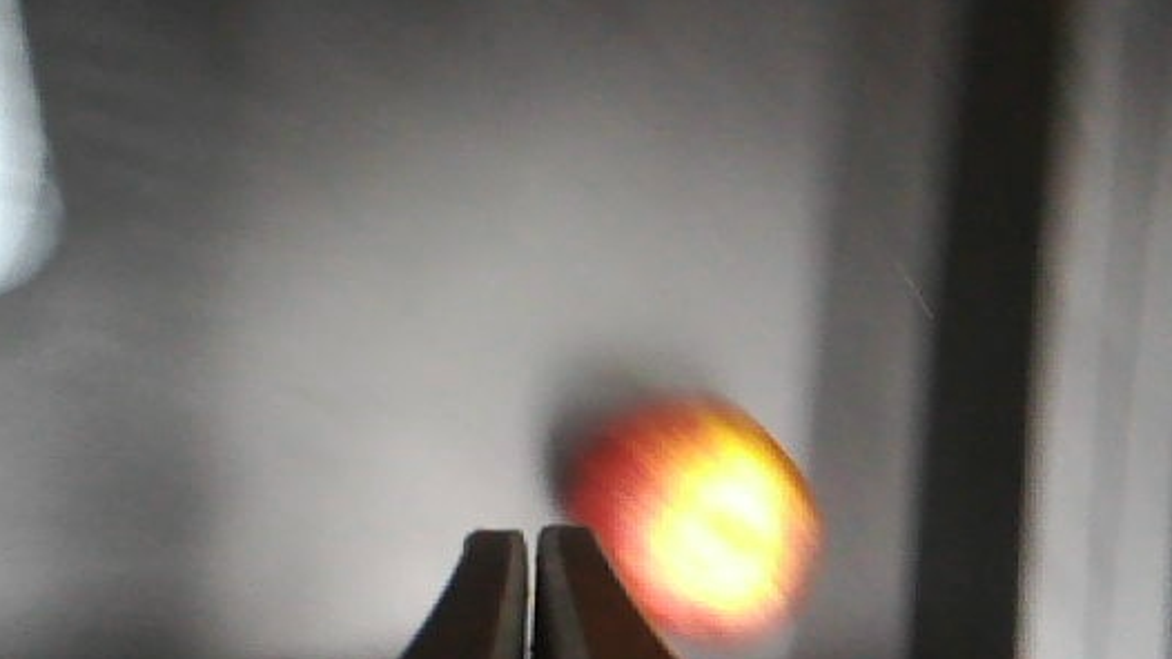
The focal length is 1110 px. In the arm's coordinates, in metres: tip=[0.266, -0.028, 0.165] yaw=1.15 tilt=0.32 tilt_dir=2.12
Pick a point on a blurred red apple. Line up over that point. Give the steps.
Blurred red apple: at (691, 515)
Spot straight below the gripper: (374, 350)
Offset right in the picture ≈ 0.085 m
Offset up in the picture ≈ -0.038 m
Picture right, in the arm's axes = (cos(yaw), sin(yaw)) = (cos(1.15), sin(1.15)) = (0.408, 0.913)
Picture up, in the arm's axes = (-sin(yaw), cos(yaw)) = (-0.913, 0.408)
Move = offset right · picture right + offset up · picture up = 0.085 · (0.408, 0.913) + (-0.038) · (-0.913, 0.408) = (0.069, 0.062) m
Goal = tip + move = (0.266, -0.028) + (0.069, 0.062) = (0.335, 0.034) m
Distance to move = √(0.069² + 0.062²) = 0.093 m
Lined up before moving (within 0.02 m)? 0.093 ≥ 0.02, so no
